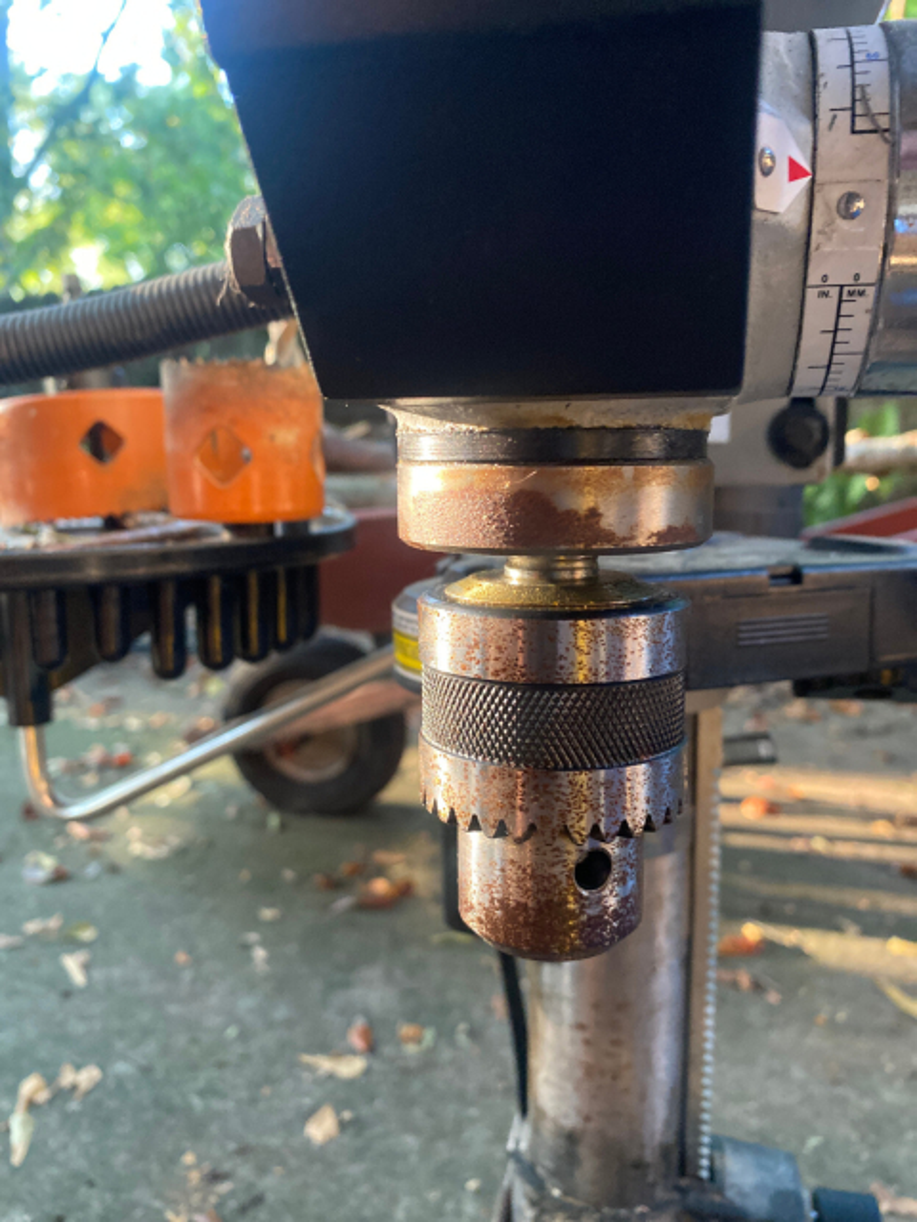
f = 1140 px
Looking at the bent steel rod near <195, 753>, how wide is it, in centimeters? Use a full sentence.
The true width of the bent steel rod near <195, 753> is 1.0 centimeters.

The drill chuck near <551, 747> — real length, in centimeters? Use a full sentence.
Physically, the drill chuck near <551, 747> is about 8.2 centimeters in length.

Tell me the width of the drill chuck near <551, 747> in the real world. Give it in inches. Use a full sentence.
The estimated width of the drill chuck near <551, 747> is 2.1 inches.

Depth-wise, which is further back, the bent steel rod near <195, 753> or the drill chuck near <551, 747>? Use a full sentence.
Between the drill chuck near <551, 747> and the bent steel rod near <195, 753>, the one that lies farther from the camera is the bent steel rod.

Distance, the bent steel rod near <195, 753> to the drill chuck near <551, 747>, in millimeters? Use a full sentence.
Taking depth into account, the bent steel rod near <195, 753> and the drill chuck near <551, 747> are 362 millimeters apart.

